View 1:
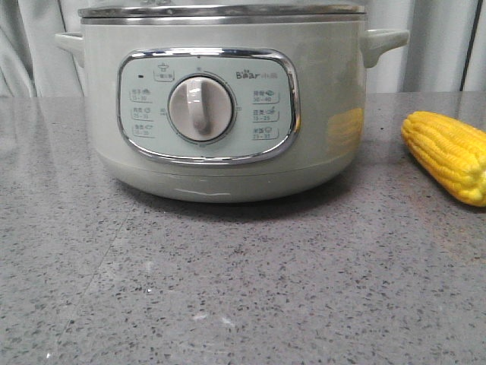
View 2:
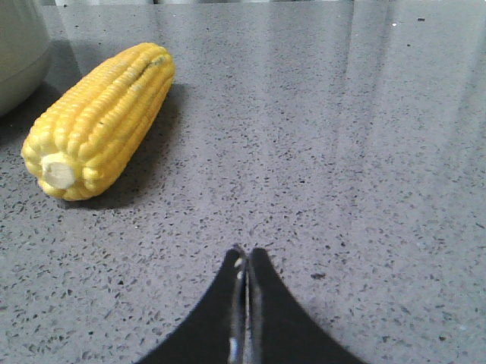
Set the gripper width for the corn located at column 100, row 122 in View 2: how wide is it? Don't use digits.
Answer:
five centimetres
